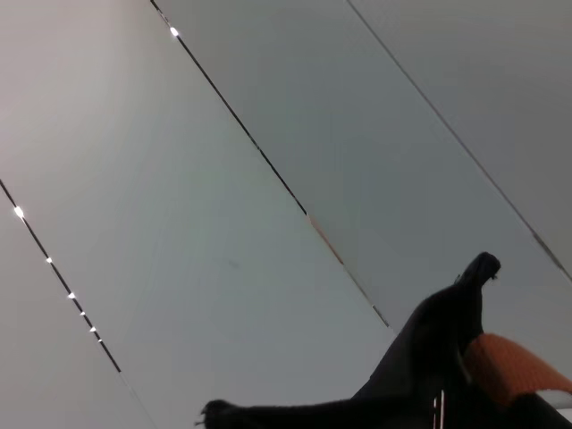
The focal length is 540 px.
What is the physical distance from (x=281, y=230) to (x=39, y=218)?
1.277 ft

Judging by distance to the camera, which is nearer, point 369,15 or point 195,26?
point 369,15

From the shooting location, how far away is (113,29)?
95.7 centimetres

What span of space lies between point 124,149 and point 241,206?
0.717ft

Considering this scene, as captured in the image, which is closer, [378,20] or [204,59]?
[378,20]

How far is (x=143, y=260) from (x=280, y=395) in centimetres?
30.8

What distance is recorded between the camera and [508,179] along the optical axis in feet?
2.058

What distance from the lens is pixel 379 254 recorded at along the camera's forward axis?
0.873 m

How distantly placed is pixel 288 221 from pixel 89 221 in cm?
33.1

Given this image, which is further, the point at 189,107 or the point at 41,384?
the point at 189,107

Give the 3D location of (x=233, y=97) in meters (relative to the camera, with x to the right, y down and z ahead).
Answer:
(-0.103, -0.208, 0.953)

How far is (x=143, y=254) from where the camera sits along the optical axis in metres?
0.876

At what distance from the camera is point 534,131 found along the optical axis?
22.58 inches

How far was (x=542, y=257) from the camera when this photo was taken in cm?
64.0

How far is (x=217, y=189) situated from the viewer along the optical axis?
0.949 metres

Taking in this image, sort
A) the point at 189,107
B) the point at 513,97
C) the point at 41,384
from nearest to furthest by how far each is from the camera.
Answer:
the point at 513,97 < the point at 41,384 < the point at 189,107

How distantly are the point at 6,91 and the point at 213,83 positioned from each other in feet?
1.092

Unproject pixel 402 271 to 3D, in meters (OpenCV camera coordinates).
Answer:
(0.173, 0.087, 0.848)

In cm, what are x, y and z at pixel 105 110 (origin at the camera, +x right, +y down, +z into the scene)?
(-31.7, -17.9, 92.5)

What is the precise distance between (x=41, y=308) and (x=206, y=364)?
25.7cm

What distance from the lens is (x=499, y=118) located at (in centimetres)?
59.7

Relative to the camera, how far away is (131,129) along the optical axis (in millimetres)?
933

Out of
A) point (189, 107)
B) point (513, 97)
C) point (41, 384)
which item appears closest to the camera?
point (513, 97)
